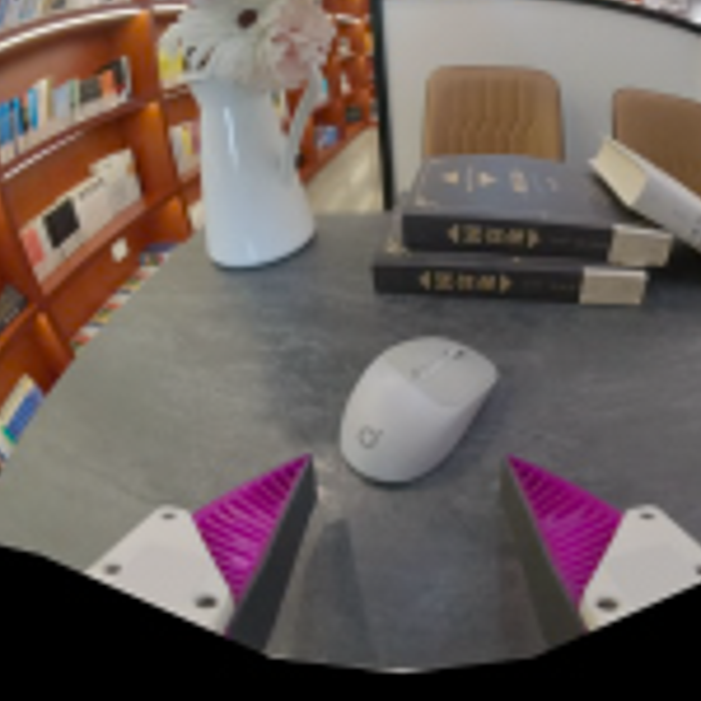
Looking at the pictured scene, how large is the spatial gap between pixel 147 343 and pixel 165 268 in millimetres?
145

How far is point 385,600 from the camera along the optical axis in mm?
166

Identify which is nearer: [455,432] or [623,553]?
[623,553]

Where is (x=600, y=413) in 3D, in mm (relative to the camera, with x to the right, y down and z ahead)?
(154, 44, 220)

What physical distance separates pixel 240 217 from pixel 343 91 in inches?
158.26

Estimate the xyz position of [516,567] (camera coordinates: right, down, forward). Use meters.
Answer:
(0.075, 0.108, 0.165)

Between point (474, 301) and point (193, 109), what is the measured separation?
220.9cm

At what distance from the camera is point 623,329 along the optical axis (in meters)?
0.270

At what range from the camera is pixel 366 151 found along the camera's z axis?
3.778 metres

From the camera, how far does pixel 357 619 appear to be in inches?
6.31

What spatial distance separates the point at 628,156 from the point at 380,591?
1.288ft

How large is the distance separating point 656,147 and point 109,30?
2012 mm

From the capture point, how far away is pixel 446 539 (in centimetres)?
18.5

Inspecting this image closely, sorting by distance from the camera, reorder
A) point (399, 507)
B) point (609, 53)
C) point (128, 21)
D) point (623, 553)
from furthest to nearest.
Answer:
1. point (128, 21)
2. point (609, 53)
3. point (399, 507)
4. point (623, 553)

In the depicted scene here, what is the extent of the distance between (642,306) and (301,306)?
0.299 meters

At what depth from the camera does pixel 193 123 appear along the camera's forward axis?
162.4cm

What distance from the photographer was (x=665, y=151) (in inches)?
26.38

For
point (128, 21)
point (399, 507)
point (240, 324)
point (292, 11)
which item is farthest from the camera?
point (128, 21)

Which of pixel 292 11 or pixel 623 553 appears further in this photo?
pixel 292 11

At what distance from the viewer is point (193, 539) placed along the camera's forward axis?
95 mm

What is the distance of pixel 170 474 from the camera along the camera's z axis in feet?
0.769

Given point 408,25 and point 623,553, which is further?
point 408,25

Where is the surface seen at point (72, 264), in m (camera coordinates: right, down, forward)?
(-0.966, -0.254, 1.129)
